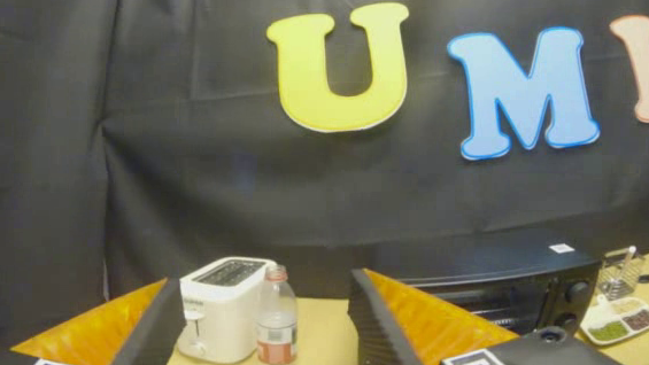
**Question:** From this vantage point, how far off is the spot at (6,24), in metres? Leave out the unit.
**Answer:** 0.541

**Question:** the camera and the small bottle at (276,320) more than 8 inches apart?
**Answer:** yes

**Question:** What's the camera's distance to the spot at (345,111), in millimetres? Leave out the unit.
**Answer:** 820

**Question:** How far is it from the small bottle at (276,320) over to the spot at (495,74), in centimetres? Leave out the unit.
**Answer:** 72.5

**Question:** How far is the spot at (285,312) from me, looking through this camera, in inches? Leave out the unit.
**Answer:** 20.1

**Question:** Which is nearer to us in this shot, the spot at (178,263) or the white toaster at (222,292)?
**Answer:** white toaster at (222,292)

